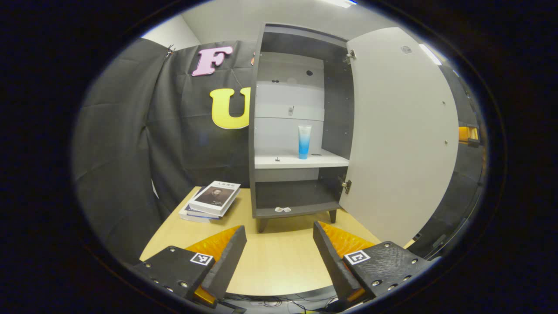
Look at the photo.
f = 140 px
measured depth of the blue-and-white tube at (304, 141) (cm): 49.3
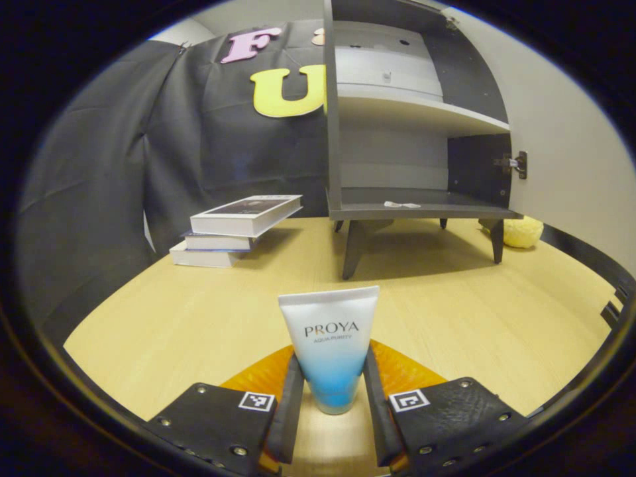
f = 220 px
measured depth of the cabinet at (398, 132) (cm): 48.2
